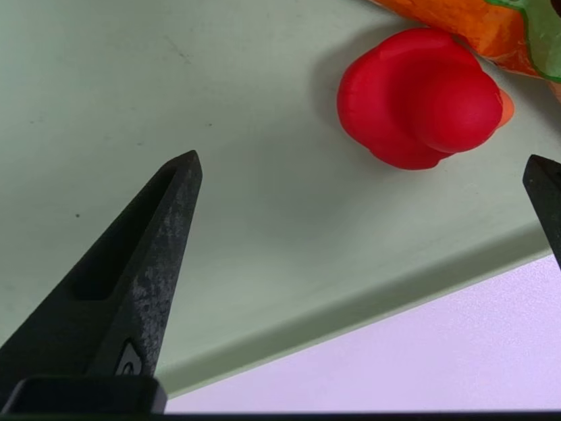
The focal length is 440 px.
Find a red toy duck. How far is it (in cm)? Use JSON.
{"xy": [419, 100], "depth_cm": 12.8}
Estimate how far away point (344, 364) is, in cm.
19.6
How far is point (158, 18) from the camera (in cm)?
15.3
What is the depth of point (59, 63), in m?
0.16
